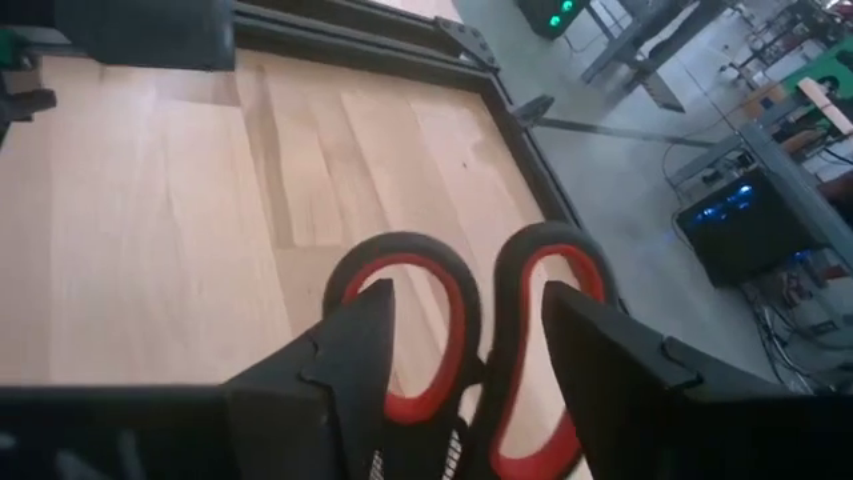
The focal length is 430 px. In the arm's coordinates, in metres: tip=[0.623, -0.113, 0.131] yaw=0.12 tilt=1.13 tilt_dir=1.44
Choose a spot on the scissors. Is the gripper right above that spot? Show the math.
Scissors: pixel (433, 447)
Going straight down, the gripper lands at: (466, 312)
Error right in the picture ≈ 0.000 m
Error up in the picture ≈ -0.027 m
Picture right, in the arm's axes = (cos(yaw), sin(yaw)) = (cos(0.12), sin(0.12)) = (0.993, 0.120)
Picture up, in the arm's axes = (-sin(yaw), cos(yaw)) = (-0.120, 0.993)
Move = error right * picture right + error up * picture up = 0.000 * (0.993, 0.120) + (-0.027) * (-0.120, 0.993) = (0.003, -0.027) m
Target = tip + move = (0.623, -0.113) + (0.003, -0.027) = (0.626, -0.140) m
Distance to move = sqrt(0.003^2 + (-0.027)^2) = 0.027 m
Lined up (within 0.02 m)? 0.027 >= 0.02, so no
